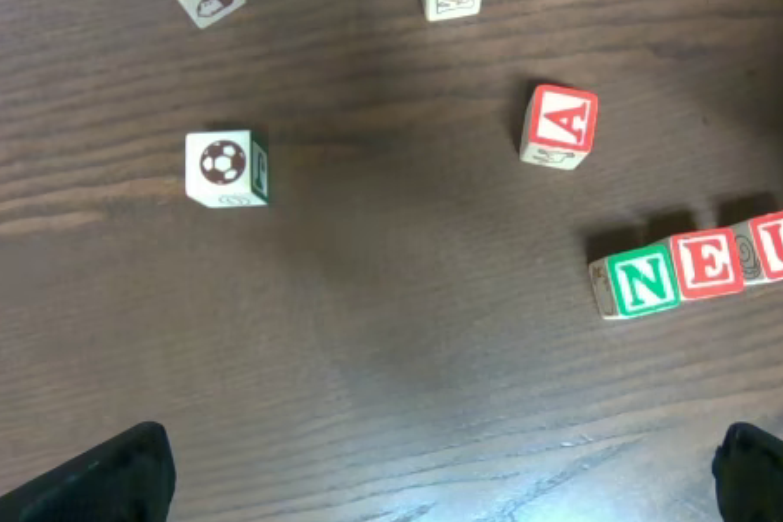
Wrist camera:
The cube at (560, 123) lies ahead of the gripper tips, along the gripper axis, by 19.3 cm.
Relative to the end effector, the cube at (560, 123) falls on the right.
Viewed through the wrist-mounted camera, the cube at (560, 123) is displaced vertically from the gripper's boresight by 1.2 cm up.
